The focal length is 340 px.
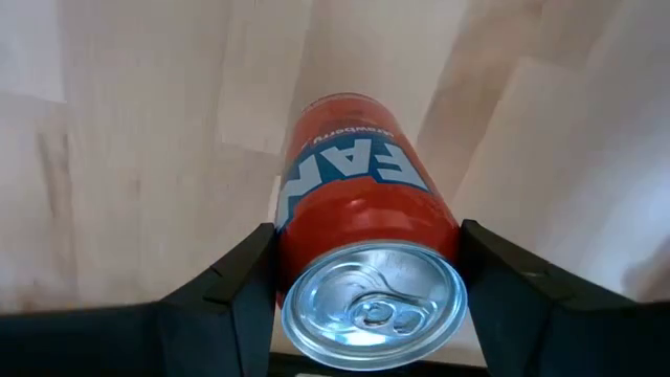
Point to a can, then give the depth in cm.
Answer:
(360, 251), 8.6 cm

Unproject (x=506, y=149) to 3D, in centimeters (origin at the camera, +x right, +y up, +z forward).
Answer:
(12.8, 2.7, 25.1)

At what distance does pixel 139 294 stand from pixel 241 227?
0.11 m

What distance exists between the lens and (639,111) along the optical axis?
0.804 ft

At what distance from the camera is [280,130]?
9.14 inches

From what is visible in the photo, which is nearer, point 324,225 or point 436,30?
point 324,225

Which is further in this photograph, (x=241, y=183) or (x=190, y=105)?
(x=241, y=183)

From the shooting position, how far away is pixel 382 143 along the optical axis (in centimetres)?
11.4

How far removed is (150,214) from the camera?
9.94 inches

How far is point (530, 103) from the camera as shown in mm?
237

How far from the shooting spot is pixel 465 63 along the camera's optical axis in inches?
8.74

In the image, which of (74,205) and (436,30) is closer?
(436,30)

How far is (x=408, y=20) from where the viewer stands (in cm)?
20.8

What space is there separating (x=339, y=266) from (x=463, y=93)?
0.19m

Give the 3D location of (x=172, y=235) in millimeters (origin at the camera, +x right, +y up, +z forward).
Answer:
(-124, -38, 262)

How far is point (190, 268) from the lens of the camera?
10.88 inches

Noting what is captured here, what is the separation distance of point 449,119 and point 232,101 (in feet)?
0.48

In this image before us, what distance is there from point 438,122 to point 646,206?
0.20 m
